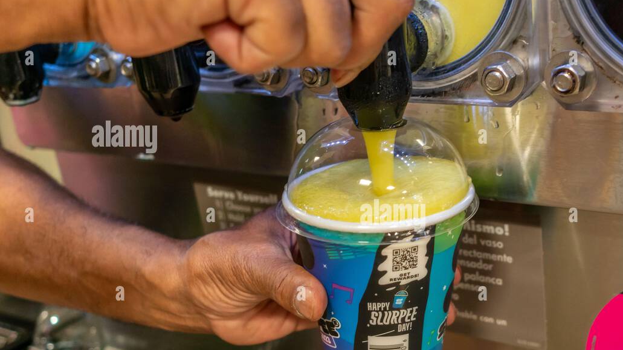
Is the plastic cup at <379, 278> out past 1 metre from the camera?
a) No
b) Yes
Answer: a) No
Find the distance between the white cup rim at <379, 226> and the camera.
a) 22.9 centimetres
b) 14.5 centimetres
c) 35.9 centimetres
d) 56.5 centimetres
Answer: d) 56.5 centimetres
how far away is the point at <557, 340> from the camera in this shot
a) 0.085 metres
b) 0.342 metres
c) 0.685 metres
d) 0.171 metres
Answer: c) 0.685 metres
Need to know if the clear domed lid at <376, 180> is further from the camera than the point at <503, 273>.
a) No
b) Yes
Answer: a) No
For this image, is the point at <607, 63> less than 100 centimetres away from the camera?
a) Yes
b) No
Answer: a) Yes
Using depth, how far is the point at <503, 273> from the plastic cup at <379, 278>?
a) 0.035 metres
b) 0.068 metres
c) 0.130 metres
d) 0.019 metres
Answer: c) 0.130 metres
